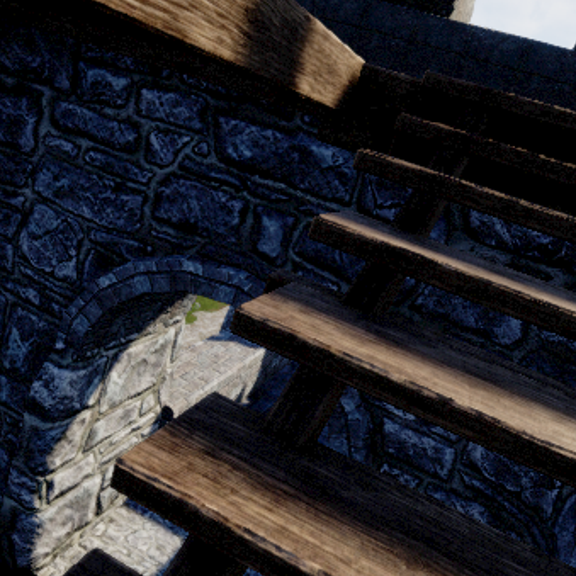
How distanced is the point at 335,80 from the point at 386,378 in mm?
1556

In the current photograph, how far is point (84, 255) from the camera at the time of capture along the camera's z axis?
5306 millimetres

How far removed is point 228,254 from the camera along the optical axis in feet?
15.5

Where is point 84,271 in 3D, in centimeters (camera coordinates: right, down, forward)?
(-198, -16, 534)

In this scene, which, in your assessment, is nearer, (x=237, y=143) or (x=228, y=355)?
(x=237, y=143)

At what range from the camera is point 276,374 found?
12031mm

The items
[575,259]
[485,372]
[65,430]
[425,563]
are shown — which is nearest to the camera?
[425,563]

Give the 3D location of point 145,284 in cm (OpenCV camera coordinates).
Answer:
(-129, -3, 498)

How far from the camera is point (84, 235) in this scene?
526 centimetres

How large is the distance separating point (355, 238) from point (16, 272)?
17.1 feet

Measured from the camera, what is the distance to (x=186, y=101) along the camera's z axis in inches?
182

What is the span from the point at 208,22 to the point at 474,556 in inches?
50.4

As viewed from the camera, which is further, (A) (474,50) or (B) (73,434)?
(B) (73,434)

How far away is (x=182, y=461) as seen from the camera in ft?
3.14

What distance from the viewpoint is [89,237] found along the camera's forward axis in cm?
525

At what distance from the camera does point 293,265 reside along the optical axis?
452 centimetres

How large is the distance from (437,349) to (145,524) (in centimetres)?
742

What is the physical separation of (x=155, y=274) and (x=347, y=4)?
3.25 meters

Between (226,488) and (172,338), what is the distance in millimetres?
6477

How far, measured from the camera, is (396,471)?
4.50 m

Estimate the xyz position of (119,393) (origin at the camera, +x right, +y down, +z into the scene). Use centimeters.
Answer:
(-200, 126, 651)

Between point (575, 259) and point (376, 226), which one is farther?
point (575, 259)

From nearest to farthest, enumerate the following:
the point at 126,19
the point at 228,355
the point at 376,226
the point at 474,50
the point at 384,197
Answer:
the point at 126,19
the point at 376,226
the point at 384,197
the point at 474,50
the point at 228,355
